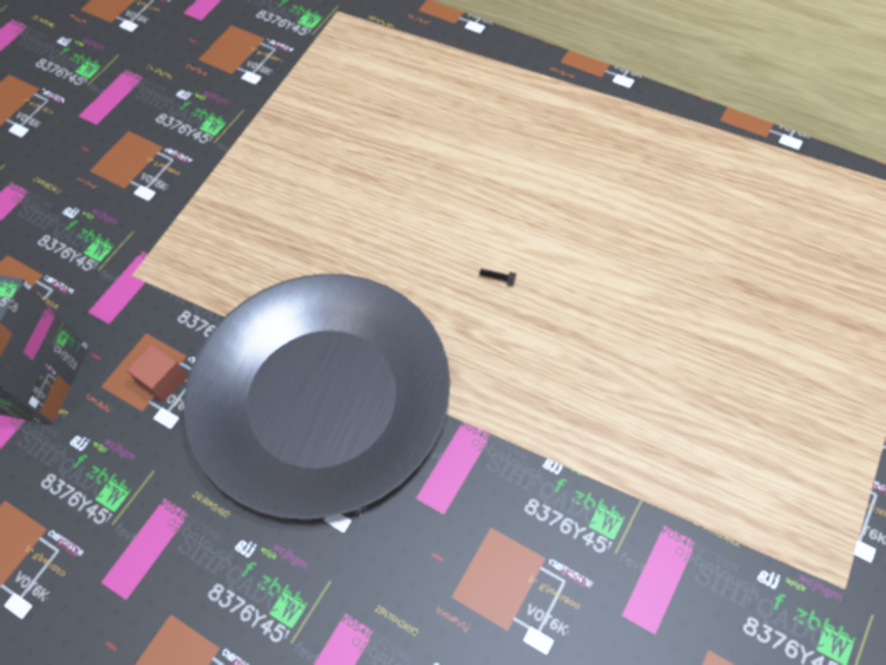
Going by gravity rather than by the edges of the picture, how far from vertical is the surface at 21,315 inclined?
approx. 0 degrees
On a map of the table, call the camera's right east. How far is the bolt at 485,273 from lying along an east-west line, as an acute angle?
approx. 17 degrees
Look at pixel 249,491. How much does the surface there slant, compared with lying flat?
approx. 27 degrees
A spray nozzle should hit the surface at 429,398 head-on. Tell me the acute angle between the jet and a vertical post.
approx. 27 degrees
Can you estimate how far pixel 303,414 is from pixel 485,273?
approx. 212 mm
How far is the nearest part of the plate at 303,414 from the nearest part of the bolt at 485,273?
approx. 73 mm
